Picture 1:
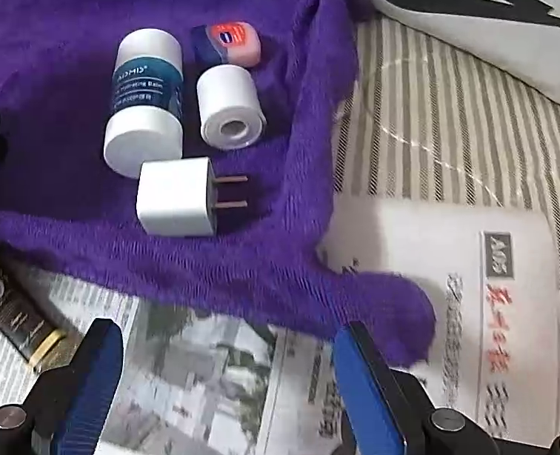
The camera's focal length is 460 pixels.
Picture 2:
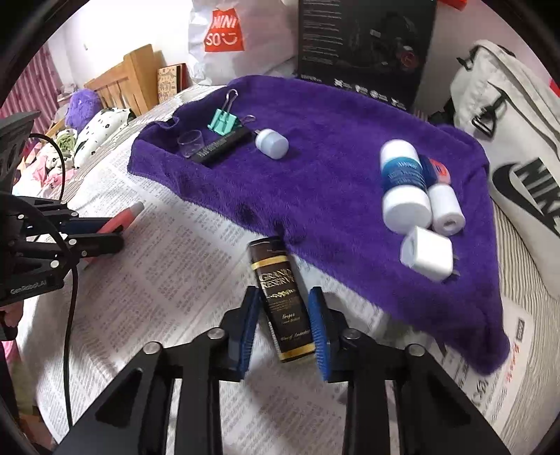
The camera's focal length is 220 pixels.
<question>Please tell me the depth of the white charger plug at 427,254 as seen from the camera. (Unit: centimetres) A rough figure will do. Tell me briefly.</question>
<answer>Estimated at 11 cm.</answer>
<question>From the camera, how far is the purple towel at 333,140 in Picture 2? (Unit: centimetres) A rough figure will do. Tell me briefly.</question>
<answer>Approximately 20 cm.</answer>
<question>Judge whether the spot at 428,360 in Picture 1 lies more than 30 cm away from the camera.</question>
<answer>Nope</answer>
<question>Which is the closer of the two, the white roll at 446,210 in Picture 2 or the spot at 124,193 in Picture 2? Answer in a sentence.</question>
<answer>It's the white roll at 446,210 in Picture 2.</answer>
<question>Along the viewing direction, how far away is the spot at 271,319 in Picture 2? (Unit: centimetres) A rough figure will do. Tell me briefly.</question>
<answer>Looks like 11 cm.</answer>
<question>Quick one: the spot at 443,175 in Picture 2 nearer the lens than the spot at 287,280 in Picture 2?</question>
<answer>Nope</answer>
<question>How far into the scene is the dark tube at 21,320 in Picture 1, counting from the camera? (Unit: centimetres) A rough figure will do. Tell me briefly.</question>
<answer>Maybe 17 cm.</answer>
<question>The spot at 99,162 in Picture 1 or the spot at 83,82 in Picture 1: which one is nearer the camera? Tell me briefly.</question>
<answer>The spot at 99,162 in Picture 1, it seems.</answer>
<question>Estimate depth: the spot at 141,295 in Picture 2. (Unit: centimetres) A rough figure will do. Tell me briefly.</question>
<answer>Maybe 12 cm.</answer>
